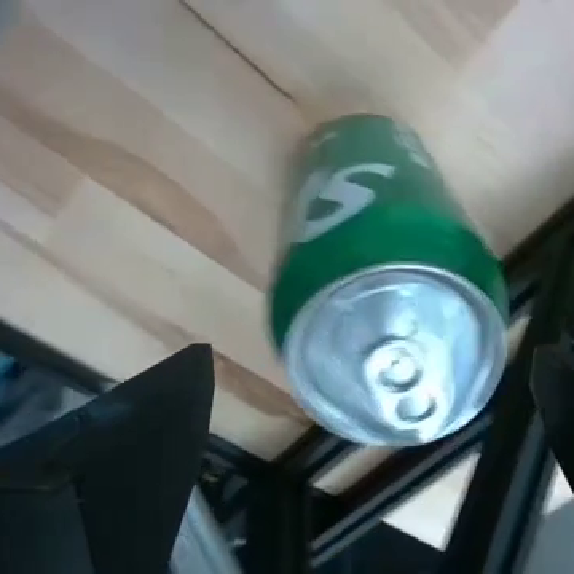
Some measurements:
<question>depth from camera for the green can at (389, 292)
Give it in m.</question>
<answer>~0.118 metres</answer>
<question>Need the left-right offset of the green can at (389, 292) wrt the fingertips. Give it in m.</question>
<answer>Right 0.001 metres</answer>
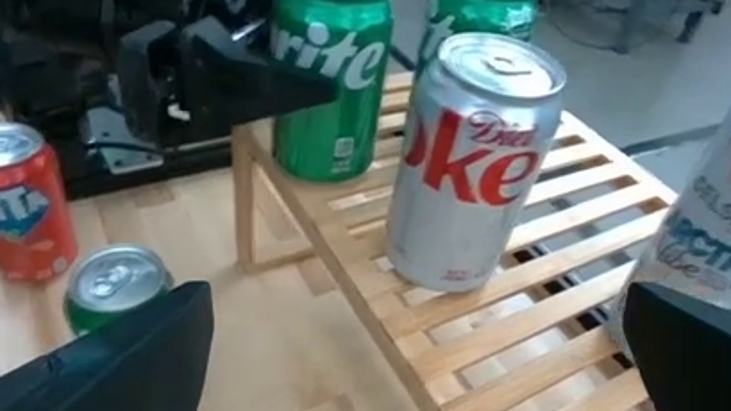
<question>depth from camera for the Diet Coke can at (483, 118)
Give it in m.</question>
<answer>~0.233 metres</answer>
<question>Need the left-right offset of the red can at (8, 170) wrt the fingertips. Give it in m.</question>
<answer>Left 0.275 metres</answer>
